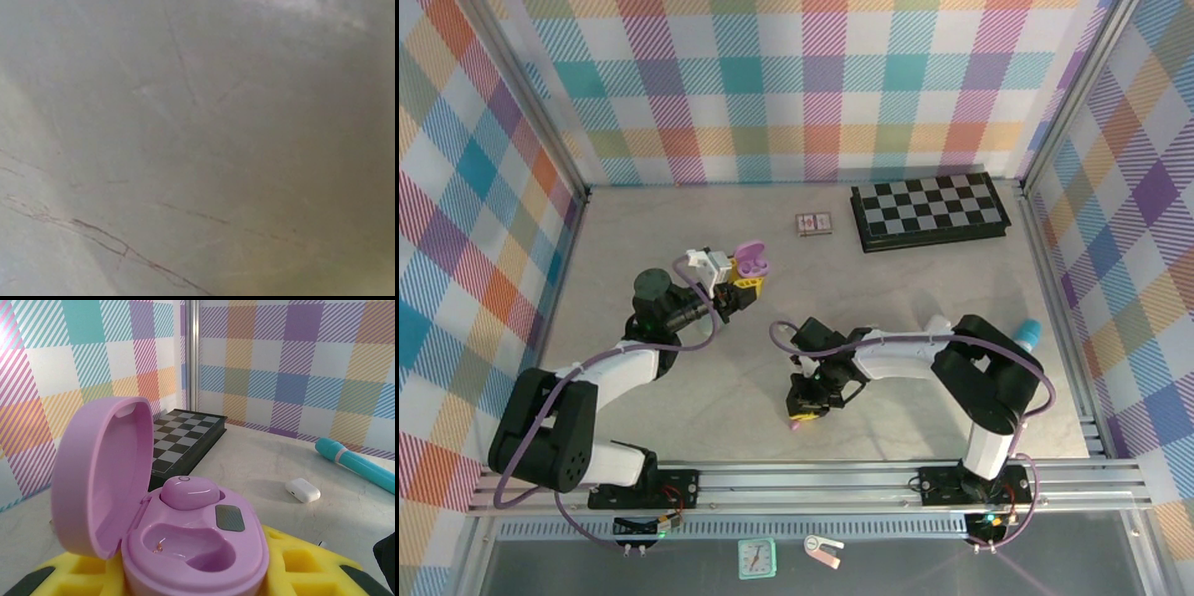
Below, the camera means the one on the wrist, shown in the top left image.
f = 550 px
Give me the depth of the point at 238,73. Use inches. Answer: 2.5 inches.
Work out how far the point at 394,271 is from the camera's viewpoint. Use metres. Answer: 0.064 metres.
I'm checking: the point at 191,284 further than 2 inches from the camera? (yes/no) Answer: Yes.
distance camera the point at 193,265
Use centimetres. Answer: 8.7 centimetres.
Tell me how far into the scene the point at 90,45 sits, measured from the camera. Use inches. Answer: 2.9 inches.
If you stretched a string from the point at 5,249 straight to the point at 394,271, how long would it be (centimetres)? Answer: 9.2 centimetres.
